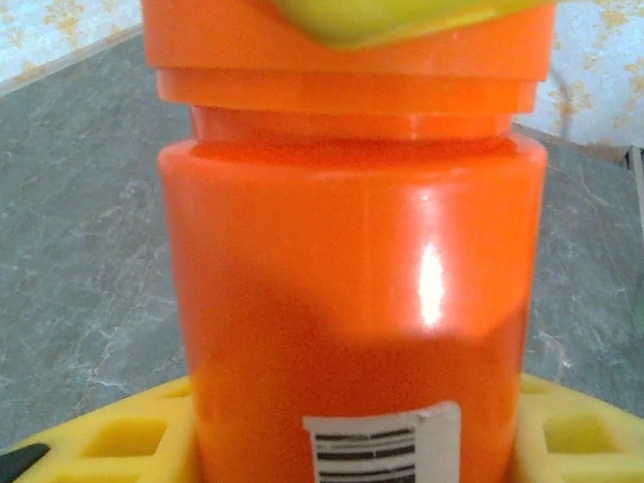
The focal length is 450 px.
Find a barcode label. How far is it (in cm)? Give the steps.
Location: (384, 453)
Edges: (311, 449), (459, 449)
Size in pixels = 459 - 311 = 148 px
Actual size: about 1.8 cm
Depth = focal length * actual size / size in pixels = 450 * 1.8 / 148 = 5.5 cm
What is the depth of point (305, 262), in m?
0.047
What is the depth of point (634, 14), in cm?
52.1
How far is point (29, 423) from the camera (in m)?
0.266
